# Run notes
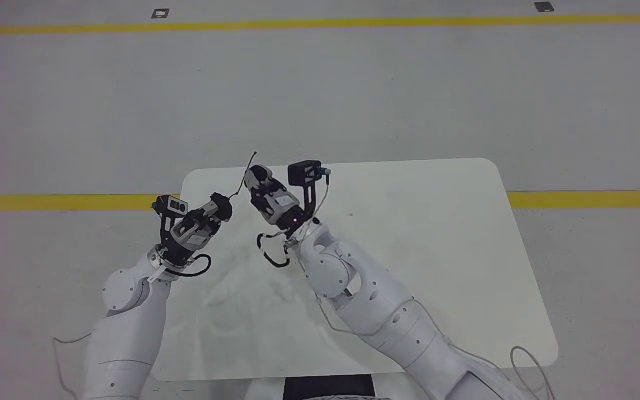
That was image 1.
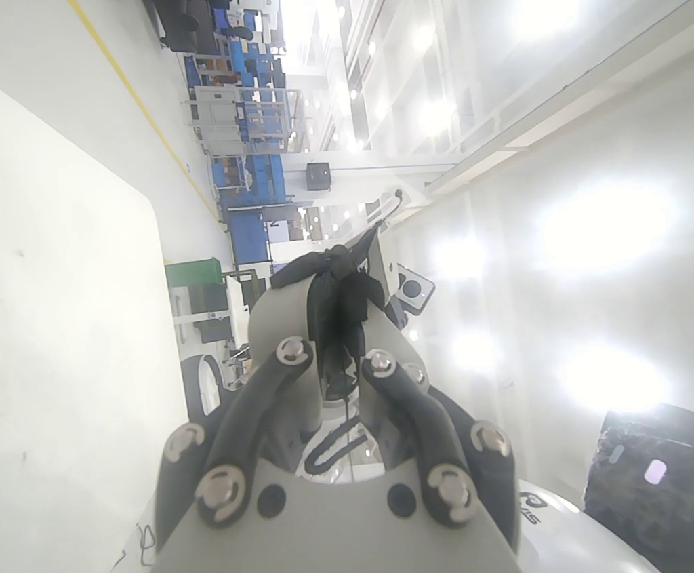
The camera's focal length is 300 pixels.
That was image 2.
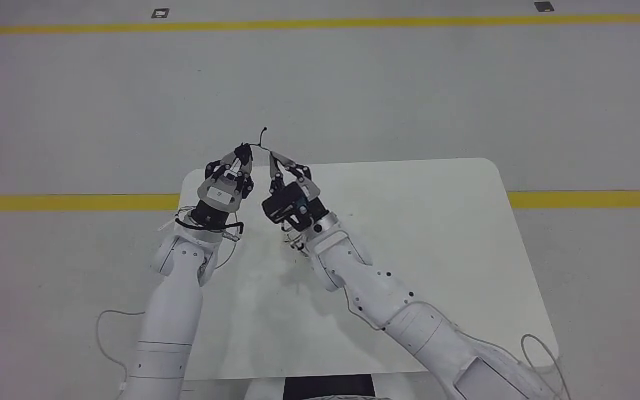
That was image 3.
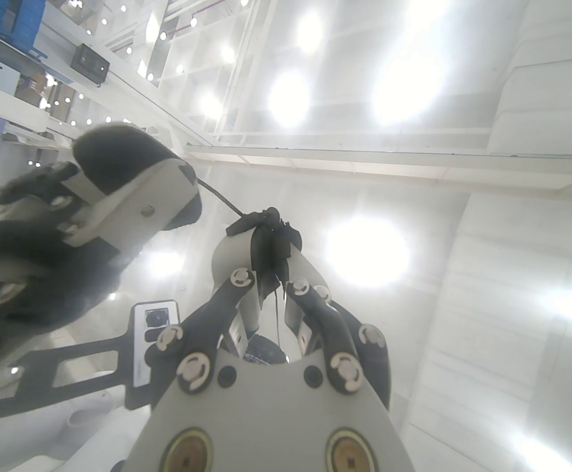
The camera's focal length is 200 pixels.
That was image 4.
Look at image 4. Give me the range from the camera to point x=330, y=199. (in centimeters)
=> About 285.9 cm.
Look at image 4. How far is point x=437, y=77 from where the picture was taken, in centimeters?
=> About 217.3 cm.
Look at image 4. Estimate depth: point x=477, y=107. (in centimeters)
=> About 205.9 cm.
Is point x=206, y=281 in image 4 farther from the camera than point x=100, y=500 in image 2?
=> Yes.
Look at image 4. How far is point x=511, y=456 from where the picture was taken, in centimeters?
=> About 142.9 cm.
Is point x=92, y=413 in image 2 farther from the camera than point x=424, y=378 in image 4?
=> No.
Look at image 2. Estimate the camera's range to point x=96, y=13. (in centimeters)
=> About 208.3 cm.
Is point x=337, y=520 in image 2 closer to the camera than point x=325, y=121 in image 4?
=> Yes.
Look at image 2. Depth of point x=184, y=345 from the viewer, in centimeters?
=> About 295.1 cm.
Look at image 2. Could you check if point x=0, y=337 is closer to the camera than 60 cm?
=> Yes.
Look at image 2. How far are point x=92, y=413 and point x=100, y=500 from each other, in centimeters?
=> About 11.0 cm.
